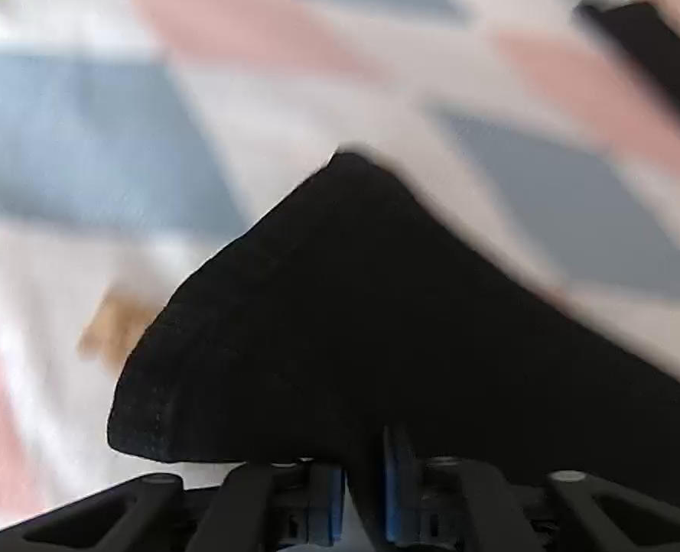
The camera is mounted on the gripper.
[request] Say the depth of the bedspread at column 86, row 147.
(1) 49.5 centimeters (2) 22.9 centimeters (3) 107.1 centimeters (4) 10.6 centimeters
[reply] 2
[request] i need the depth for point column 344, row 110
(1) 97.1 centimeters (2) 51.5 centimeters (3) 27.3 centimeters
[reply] 3
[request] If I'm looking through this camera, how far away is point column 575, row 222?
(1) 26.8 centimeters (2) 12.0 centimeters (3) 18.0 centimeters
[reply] 1
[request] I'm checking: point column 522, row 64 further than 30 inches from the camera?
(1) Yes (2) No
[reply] 2
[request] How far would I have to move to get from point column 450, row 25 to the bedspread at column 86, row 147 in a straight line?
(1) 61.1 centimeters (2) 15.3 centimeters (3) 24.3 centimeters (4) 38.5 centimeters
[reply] 3
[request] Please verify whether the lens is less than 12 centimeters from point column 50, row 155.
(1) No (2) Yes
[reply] 1
